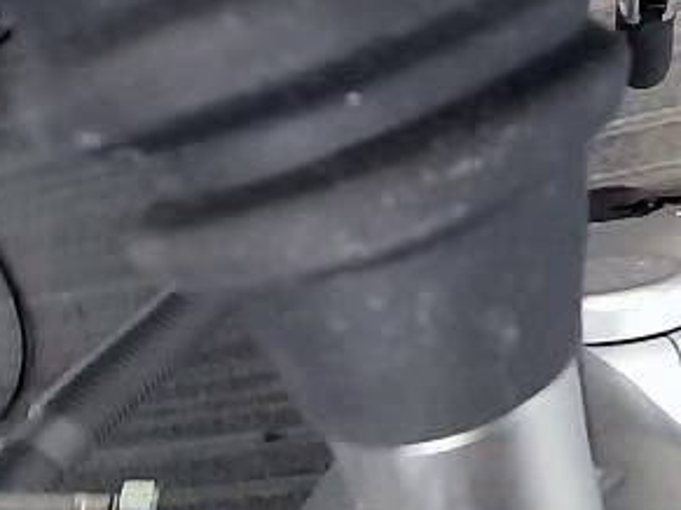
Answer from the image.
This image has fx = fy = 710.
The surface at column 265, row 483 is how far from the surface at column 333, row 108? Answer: 0.702 m
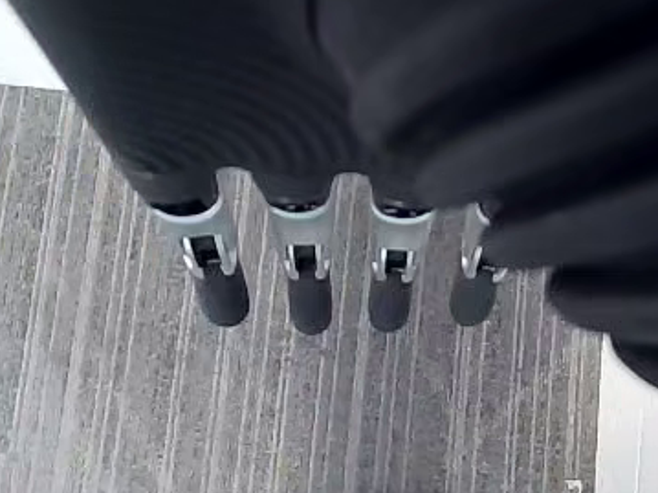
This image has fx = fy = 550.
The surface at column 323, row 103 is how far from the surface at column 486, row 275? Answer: 0.132 m
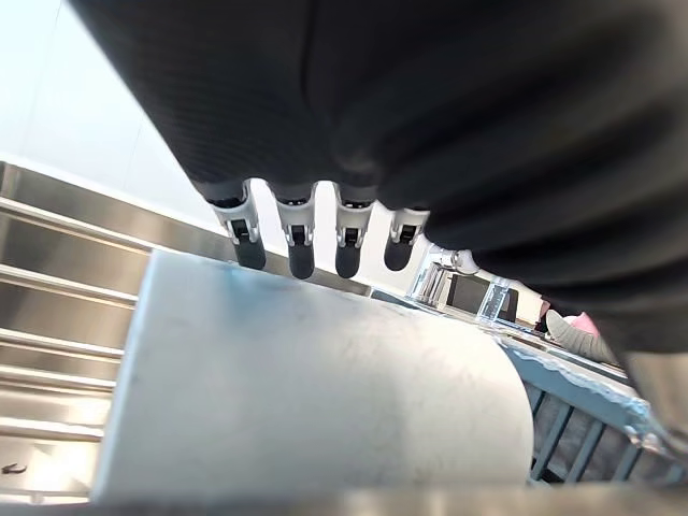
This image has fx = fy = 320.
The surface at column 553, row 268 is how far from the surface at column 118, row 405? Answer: 0.105 m
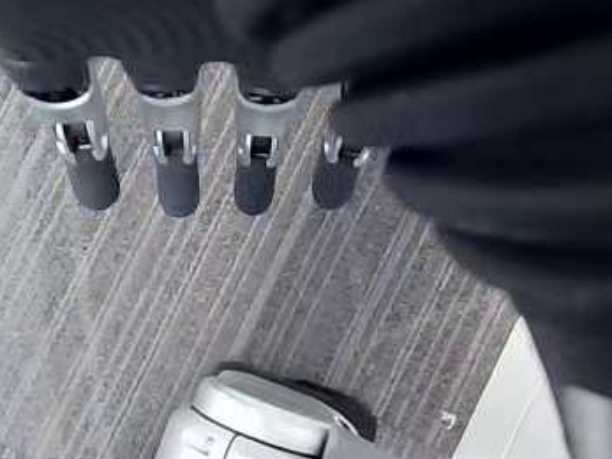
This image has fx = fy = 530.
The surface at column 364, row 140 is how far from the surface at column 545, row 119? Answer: 0.028 m
